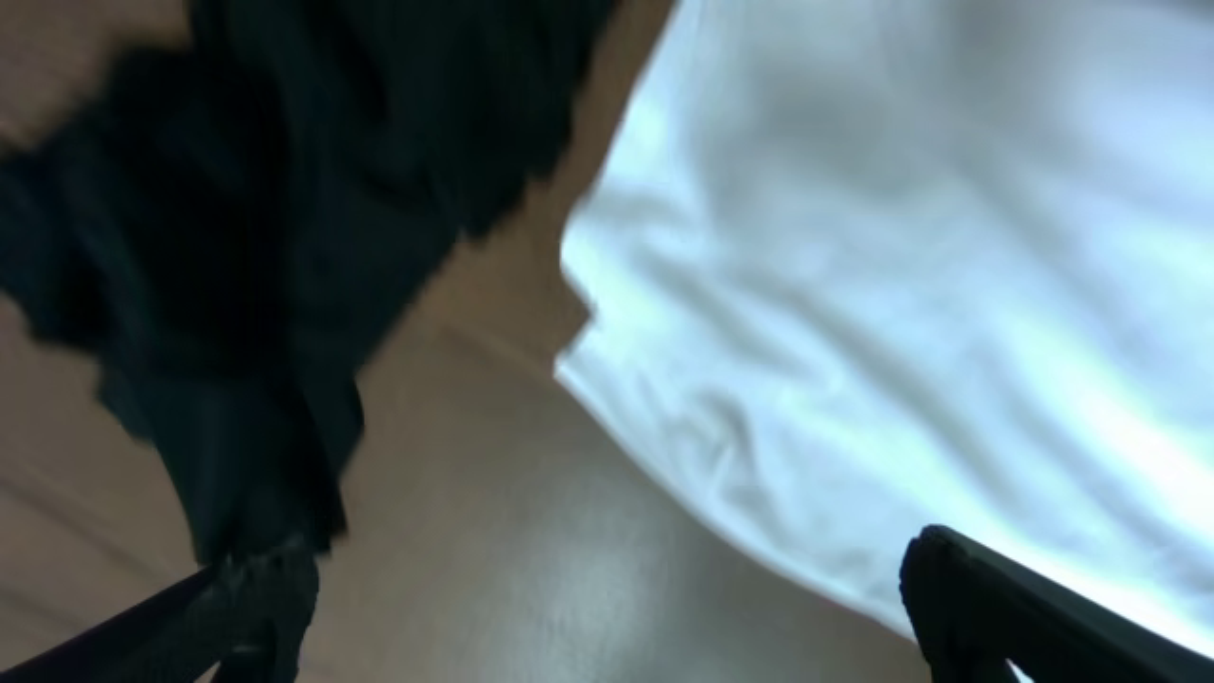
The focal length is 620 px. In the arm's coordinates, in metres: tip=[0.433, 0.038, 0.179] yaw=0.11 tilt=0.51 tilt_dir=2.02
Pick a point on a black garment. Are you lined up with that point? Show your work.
Black garment: pixel (238, 211)
Spot straight below the gripper: (686, 428)
Gap right in the image ≈ -0.189 m
Gap up in the image ≈ 0.093 m
Image right, in the arm's axes = (cos(yaw), sin(yaw)) = (cos(0.11), sin(0.11)) = (0.994, 0.110)
Image up, in the arm's axes = (-sin(yaw), cos(yaw)) = (-0.110, 0.994)
Move = gap right * image right + gap up * image up = -0.189 * (0.994, 0.110) + 0.093 * (-0.110, 0.994) = (-0.198, 0.072) m
Target = tip + move = (0.433, 0.038) + (-0.198, 0.072) = (0.235, 0.110) m
Length of the move = sqrt((-0.198)^2 + 0.072^2) = 0.211 m
Lined up (within 0.02 m)? 0.211 >= 0.02, so no
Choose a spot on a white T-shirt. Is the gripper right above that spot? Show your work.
White T-shirt: pixel (886, 255)
Spot straight below the gripper: (686, 428)
Gap right in the image ≈ 0.084 m
Gap up in the image ≈ 0.075 m
Image right, in the arm's axes = (cos(yaw), sin(yaw)) = (cos(0.11), sin(0.11)) = (0.994, 0.110)
Image up, in the arm's axes = (-sin(yaw), cos(yaw)) = (-0.110, 0.994)
Move = gap right * image right + gap up * image up = 0.084 * (0.994, 0.110) + 0.075 * (-0.110, 0.994) = (0.075, 0.084) m
Target = tip + move = (0.433, 0.038) + (0.075, 0.084) = (0.508, 0.122) m
Length of the move = sqrt(0.075^2 + 0.084^2) = 0.113 m
Lined up (within 0.02 m)? 0.113 >= 0.02, so no
